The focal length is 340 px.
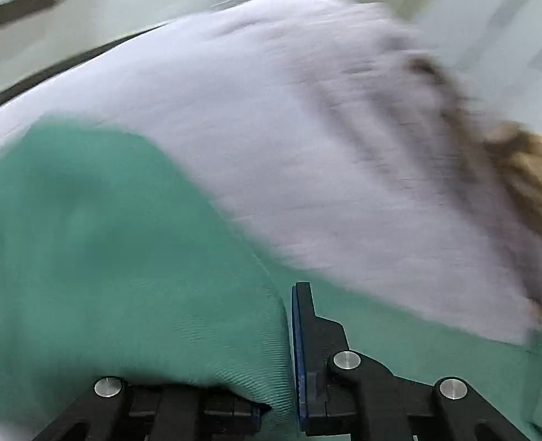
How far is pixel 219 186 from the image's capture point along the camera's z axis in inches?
10.47

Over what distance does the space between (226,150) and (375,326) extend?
7.62 inches

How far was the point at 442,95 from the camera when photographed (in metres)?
0.57

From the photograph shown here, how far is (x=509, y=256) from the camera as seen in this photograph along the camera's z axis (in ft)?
1.50

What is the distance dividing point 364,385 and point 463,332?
31.4cm

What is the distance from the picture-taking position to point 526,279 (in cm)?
44.2

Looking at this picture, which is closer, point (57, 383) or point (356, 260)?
point (57, 383)

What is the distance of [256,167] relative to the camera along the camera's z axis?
11.85 inches

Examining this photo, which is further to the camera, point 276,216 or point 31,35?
point 31,35

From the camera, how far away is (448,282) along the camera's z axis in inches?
13.79

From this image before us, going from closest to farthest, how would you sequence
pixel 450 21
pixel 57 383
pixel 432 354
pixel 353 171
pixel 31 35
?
pixel 57 383
pixel 432 354
pixel 353 171
pixel 31 35
pixel 450 21

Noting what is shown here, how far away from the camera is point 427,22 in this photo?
1669 millimetres

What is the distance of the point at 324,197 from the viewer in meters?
0.33

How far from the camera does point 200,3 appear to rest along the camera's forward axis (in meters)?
1.41

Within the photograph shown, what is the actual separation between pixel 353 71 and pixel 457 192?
0.787 feet

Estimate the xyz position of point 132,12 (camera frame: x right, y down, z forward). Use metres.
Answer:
(-0.559, -0.819, 1.118)

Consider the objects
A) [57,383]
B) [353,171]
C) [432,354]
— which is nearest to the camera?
[57,383]

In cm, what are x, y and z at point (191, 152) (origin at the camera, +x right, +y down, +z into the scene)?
(-6.4, -5.4, 26.9)

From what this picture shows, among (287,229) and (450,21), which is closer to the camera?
(287,229)

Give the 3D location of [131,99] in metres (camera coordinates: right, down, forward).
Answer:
(-0.118, -0.100, 0.261)

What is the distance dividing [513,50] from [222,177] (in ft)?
6.82

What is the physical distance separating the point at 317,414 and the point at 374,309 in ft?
0.74

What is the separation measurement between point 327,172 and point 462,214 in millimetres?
261
